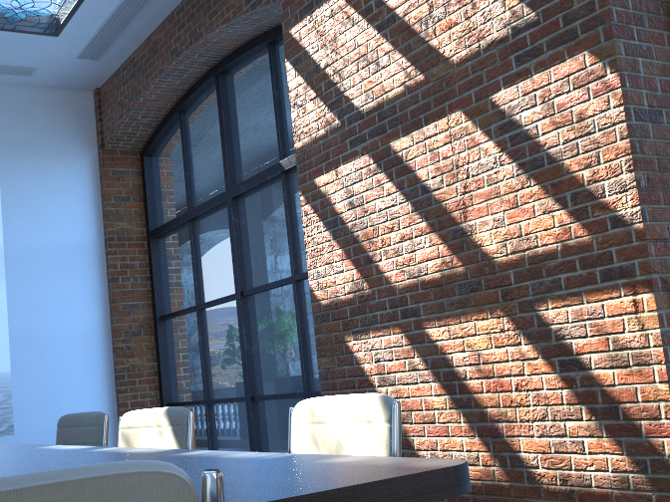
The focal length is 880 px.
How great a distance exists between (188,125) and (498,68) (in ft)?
14.9

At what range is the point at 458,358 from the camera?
13.8ft

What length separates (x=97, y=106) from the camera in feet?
28.3

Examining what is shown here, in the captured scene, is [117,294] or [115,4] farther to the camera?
[117,294]

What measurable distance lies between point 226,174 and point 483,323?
3641mm

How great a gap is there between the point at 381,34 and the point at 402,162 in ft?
2.34

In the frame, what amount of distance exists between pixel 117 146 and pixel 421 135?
16.1 feet

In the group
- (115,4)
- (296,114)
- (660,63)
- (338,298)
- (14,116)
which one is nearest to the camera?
(660,63)

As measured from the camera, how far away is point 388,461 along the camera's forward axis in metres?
1.68

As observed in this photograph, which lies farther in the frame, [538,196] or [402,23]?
[402,23]

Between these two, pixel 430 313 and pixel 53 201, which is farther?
pixel 53 201

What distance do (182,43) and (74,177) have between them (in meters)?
2.23

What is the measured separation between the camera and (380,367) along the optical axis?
4730 mm

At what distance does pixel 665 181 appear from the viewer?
3423 mm

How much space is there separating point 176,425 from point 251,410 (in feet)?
11.4

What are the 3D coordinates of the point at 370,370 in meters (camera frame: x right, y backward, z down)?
(0.19, -4.81, 0.65)

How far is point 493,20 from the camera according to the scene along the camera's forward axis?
3.96 meters

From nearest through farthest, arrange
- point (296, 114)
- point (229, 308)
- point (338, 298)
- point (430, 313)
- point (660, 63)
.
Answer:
1. point (660, 63)
2. point (430, 313)
3. point (338, 298)
4. point (296, 114)
5. point (229, 308)

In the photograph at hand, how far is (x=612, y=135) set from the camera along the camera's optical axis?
3.42 meters

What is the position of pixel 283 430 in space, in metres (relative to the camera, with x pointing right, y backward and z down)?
(-0.39, -6.61, 1.35)

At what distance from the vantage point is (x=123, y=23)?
721 centimetres

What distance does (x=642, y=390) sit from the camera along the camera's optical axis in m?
3.32

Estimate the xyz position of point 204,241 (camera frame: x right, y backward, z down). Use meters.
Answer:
(-1.14, -7.73, -0.08)
